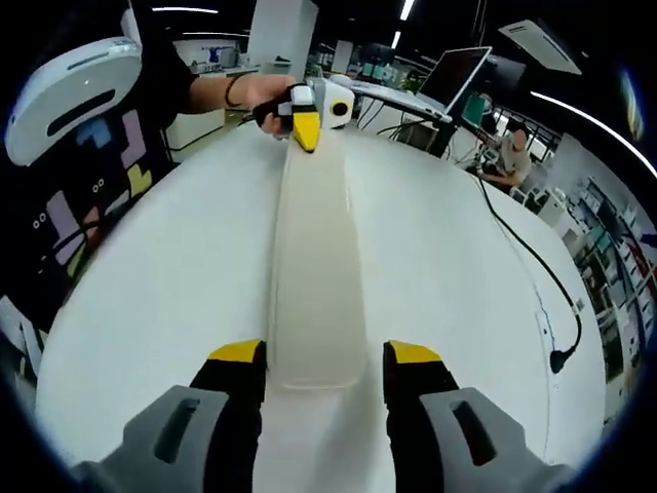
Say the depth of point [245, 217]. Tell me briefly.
Close to 8.2 inches.
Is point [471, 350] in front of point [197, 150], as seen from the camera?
yep
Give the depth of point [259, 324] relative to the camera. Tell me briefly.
About 5.5 inches.
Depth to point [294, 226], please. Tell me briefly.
5.8 inches or so.
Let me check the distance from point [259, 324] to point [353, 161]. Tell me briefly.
Approximately 11.7 inches.
